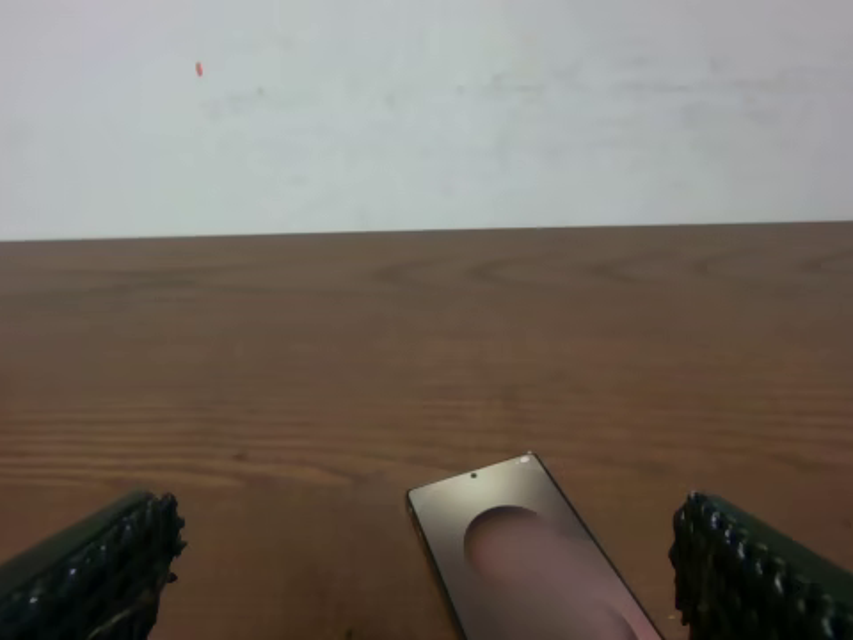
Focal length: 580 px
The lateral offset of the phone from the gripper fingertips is 4 cm to the right.
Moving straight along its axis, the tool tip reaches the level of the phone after 11 cm.
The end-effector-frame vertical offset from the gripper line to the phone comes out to 14 cm down.
